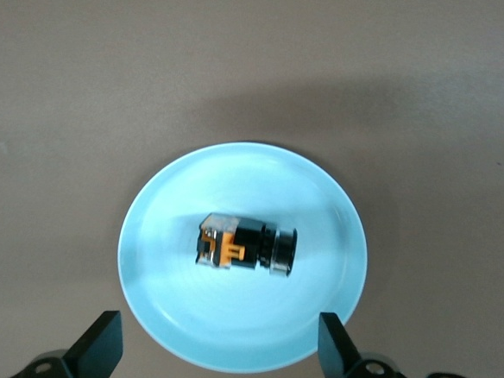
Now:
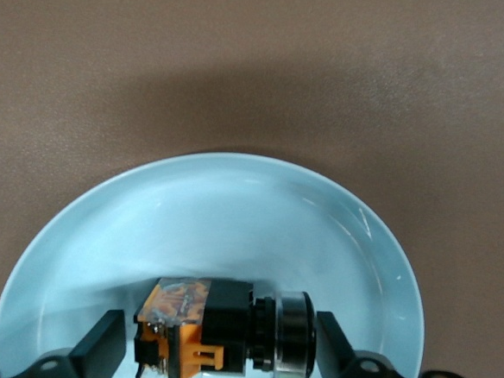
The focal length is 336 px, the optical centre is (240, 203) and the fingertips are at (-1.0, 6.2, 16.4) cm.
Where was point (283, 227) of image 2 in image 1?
[287, 190]
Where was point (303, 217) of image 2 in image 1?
[300, 186]
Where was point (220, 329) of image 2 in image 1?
[244, 239]
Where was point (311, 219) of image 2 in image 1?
[305, 188]
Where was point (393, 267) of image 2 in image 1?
[351, 223]
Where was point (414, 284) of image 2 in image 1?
[363, 234]
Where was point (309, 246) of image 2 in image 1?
[302, 204]
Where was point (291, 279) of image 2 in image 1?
[288, 222]
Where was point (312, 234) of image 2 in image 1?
[305, 197]
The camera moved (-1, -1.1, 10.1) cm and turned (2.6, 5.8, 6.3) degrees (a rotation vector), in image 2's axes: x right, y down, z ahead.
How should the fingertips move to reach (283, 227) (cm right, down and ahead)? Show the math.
Match in image 1: (287, 190)
Lens distortion: small
Without the rotation = (287, 190) rotated by (-2.6, -5.8, -6.3) degrees = (252, 202)
Disparity in x = 252 − 283 = -31 px
Pixels from centre = 252 − 240 = 12 px
Depth = (focal length × move right − pixels from centre × move ahead) / disparity = (336 × (-1) − 12 × 10.1) / (-31) = (-336 − 121.2) / (-31) = -457.2 / (-31) = 14.7 cm
Right of the camera = (x − centre x) × depth / focal length = (283 − 240) × 14.7 / 336 = 1.9 cm
Down from the camera = (y − centre y) × depth / focal length = (227 − 203) × 14.7 / 336 = 1.0 cm
Offset = (right, down, depth) − fingertips = (1.9, 1.0, 14.7) − (-1.0, 6.2, 16.4) = (2.9, -5.2, -1.7) cm
Would closing now pinch that exact spot? no
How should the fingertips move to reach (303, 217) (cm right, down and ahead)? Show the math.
Match in image 1: (300, 186)
Lens distortion: small
Without the rotation = (300, 186) rotated by (-2.6, -5.8, -6.3) degrees = (264, 197)
Disparity in x = 264 − 303 = -39 px
Pixels from centre = 264 − 240 = 24 px
Depth = (focal length × move right − pixels from centre × move ahead) / disparity = (336 × (-1) − 24 × 10.1) / (-39) = (-336 − 242.4) / (-39) = -578.4 / (-39) = 14.8 cm
Right of the camera = (x − centre x) × depth / focal length = (303 − 240) × 14.8 / 336 = 2.8 cm
Down from the camera = (y − centre y) × depth / focal length = (217 − 203) × 14.8 / 336 = 0.6 cm
Offset = (right, down, depth) − fingertips = (2.8, 0.6, 14.8) − (-1.0, 6.2, 16.4) = (3.8, -5.6, -1.6) cm
Would closing now pinch that exact spot? no
